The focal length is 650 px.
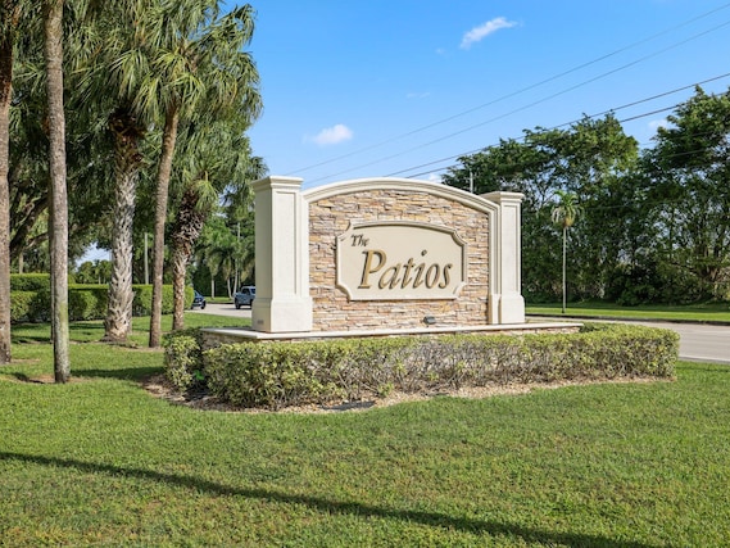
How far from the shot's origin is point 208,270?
62950mm

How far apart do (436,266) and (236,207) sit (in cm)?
1405

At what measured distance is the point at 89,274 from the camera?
5587 centimetres

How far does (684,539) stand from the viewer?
3807 millimetres

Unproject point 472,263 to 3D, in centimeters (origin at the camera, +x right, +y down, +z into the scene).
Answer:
(178, -17, 1079)

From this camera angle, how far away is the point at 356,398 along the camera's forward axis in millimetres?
8071

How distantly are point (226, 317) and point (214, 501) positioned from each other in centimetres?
2508

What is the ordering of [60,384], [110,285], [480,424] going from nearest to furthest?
[480,424], [60,384], [110,285]

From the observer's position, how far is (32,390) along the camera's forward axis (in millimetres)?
8999

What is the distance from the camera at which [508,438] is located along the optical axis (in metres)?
6.09

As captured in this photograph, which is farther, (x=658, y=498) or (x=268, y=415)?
(x=268, y=415)

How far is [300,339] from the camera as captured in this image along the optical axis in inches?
350

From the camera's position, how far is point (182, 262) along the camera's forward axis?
1817cm

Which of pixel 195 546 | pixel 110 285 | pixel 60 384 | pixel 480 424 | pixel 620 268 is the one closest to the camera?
pixel 195 546

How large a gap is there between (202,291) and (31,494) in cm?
6276

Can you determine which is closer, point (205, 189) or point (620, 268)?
point (205, 189)

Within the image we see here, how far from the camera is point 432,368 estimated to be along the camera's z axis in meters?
8.57

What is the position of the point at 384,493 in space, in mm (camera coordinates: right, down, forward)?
(136, 1549, 4613)

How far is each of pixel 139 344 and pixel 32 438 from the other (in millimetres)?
10293

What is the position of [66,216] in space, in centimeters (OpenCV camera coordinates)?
(-451, -87, 989)

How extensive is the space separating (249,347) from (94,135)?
11625mm

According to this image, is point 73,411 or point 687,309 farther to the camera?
point 687,309

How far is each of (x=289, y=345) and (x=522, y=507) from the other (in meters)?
4.08
